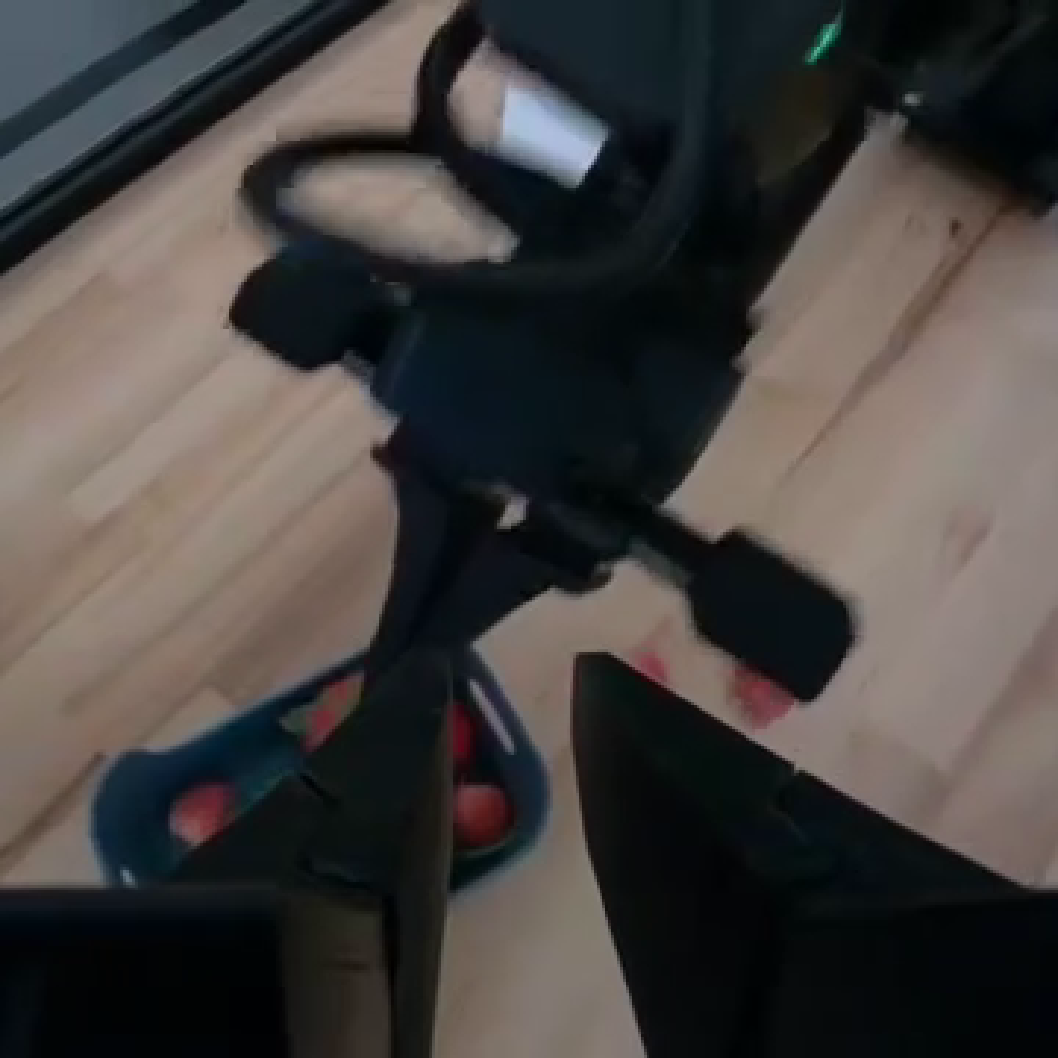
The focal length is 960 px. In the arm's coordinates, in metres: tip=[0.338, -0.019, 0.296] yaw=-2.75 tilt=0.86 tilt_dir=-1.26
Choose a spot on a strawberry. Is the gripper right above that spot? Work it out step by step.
Strawberry: pixel (480, 809)
Going straight down, the gripper lands at: (382, 961)
Gap right in the image: about 0.036 m
Gap up in the image: about 0.052 m
Image right, in the arm's axes = (cos(yaw), sin(yaw)) = (cos(-2.75), sin(-2.75)) = (-0.924, -0.382)
Image up, in the arm's axes = (-sin(yaw), cos(yaw)) = (0.382, -0.924)
Move = gap right * image right + gap up * image up = 0.036 * (-0.924, -0.382) + 0.052 * (0.382, -0.924) = (-0.013, -0.062) m
Target = tip + move = (0.338, -0.019) + (-0.013, -0.062) = (0.325, -0.081) m
Length of the move = sqrt((-0.013)^2 + (-0.062)^2) = 0.063 m
Lined up (within 0.02 m)? 0.063 >= 0.02, so no
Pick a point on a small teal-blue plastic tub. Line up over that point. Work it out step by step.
Small teal-blue plastic tub: pixel (245, 753)
Going straight down, the gripper lands at: (382, 961)
Gap right in the image: about -0.057 m
Gap up in the image: about 0.074 m
Image right, in the arm's axes = (cos(yaw), sin(yaw)) = (cos(-2.75), sin(-2.75)) = (-0.924, -0.382)
Image up, in the arm's axes = (-sin(yaw), cos(yaw)) = (0.382, -0.924)
Move = gap right * image right + gap up * image up = -0.057 * (-0.924, -0.382) + 0.074 * (0.382, -0.924) = (0.081, -0.047) m
Target = tip + move = (0.338, -0.019) + (0.081, -0.047) = (0.419, -0.066) m
Length of the move = sqrt(0.081^2 + (-0.047)^2) = 0.094 m
Lined up to begin with (within 0.02 m)? 0.094 >= 0.02, so no
